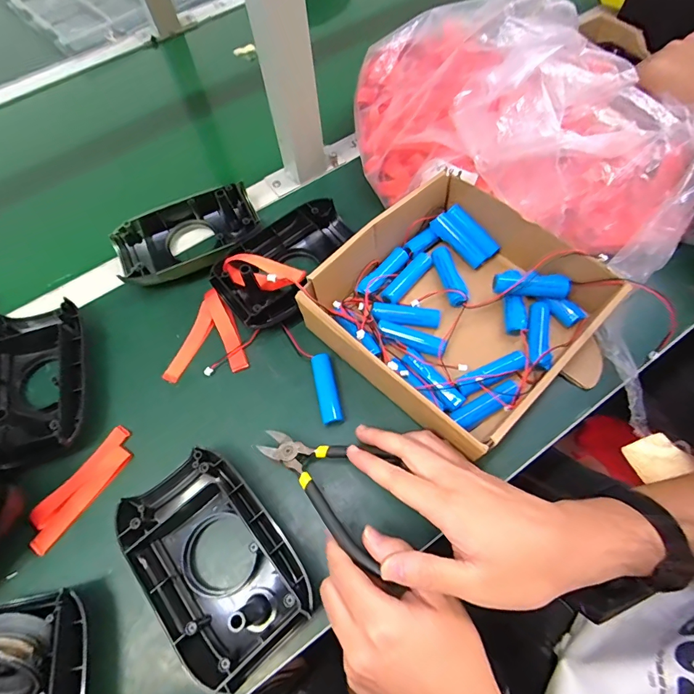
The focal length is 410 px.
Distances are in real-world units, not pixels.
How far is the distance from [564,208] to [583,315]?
113 mm

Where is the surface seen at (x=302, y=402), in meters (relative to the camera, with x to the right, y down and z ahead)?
(-0.041, 0.052, 0.386)

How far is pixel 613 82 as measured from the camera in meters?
0.399

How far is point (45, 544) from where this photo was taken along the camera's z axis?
1.128 feet

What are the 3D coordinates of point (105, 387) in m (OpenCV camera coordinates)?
(-0.240, 0.041, 0.409)

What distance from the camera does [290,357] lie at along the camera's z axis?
409 mm

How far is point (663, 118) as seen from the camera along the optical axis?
38.9 centimetres

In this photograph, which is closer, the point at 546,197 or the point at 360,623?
the point at 360,623

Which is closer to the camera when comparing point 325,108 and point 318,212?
point 318,212

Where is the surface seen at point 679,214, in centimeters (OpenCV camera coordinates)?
(29.5, -11.7, 36.7)

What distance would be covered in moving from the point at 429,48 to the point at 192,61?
19.93 inches

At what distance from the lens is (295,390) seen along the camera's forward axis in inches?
15.45

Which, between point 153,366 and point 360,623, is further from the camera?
point 153,366

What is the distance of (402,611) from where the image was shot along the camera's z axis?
25.8 cm

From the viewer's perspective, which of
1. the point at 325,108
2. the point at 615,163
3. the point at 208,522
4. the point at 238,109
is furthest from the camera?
the point at 325,108

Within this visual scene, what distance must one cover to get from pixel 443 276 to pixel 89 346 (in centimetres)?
37.4

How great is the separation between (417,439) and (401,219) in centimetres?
21.8

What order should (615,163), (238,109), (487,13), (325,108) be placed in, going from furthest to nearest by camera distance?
(325,108)
(238,109)
(487,13)
(615,163)

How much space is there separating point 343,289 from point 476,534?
255 millimetres

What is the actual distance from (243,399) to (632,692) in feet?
1.259

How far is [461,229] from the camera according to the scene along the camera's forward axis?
0.428m

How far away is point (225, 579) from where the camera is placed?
1.080 feet

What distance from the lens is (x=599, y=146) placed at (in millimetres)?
391
